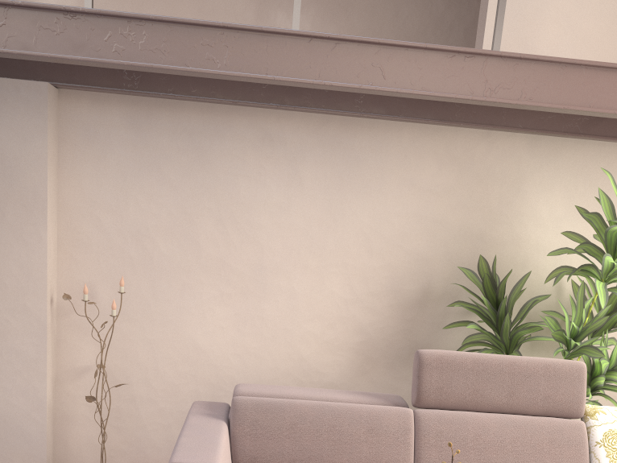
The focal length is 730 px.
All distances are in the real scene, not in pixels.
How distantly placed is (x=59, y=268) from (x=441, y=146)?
216 cm

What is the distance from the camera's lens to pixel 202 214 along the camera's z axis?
160 inches

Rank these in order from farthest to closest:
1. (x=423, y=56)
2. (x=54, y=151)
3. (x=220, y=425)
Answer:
1. (x=54, y=151)
2. (x=423, y=56)
3. (x=220, y=425)

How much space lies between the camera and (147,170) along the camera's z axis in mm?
4041

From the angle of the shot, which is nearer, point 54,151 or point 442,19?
point 54,151

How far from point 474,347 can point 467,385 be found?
3.23 ft

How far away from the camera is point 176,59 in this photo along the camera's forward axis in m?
3.35

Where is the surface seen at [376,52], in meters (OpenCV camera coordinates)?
(0.29, -0.74, 3.40)

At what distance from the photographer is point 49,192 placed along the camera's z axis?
3862 mm

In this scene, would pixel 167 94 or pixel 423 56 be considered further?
pixel 167 94

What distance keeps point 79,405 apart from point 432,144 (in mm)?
2413

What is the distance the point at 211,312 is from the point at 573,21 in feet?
8.13

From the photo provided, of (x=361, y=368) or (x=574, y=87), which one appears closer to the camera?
(x=574, y=87)

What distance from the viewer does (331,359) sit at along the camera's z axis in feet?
13.4

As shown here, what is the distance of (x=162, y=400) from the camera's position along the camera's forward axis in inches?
159

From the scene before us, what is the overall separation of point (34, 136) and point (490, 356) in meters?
2.47

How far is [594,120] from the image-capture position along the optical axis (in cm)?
417

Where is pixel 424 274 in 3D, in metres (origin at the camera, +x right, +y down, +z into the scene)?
(0.64, 0.24, 4.13)

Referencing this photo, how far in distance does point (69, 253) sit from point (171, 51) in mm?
1292

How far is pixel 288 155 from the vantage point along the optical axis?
4.09 meters

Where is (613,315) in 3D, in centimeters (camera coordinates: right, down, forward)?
(155, 42, 373)

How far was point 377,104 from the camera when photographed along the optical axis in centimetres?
410

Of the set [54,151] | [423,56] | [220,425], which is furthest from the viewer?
[54,151]
